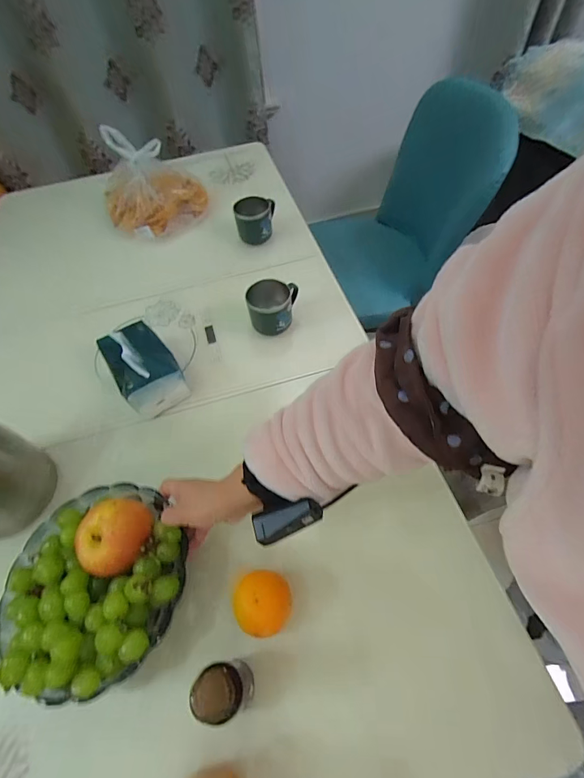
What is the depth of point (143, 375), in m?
0.619
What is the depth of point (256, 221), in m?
0.833
